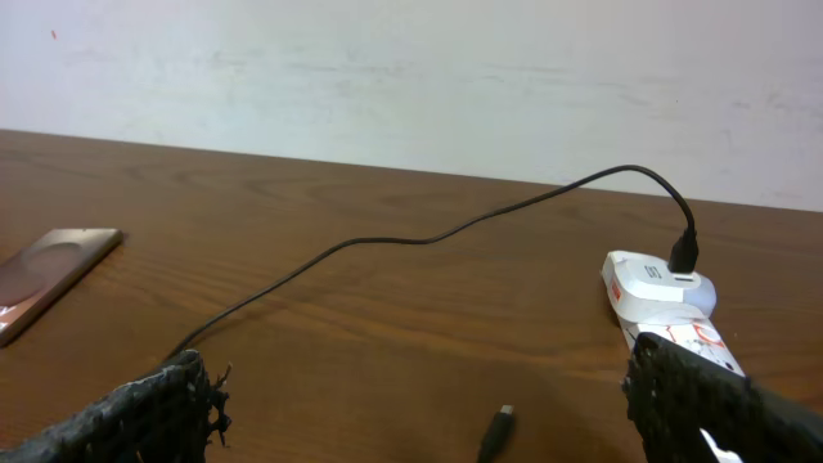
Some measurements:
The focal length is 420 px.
Distance the end effector must still advance to draw level with the phone @ <46, 268> in m?
Looking down the gripper's axis, the fingertips are behind the phone @ <46, 268> by 0.260 m.
Which way must you shift to be aligned with the phone @ <46, 268>: left or right?
To grasp the phone @ <46, 268>, the jaws have to slide left.
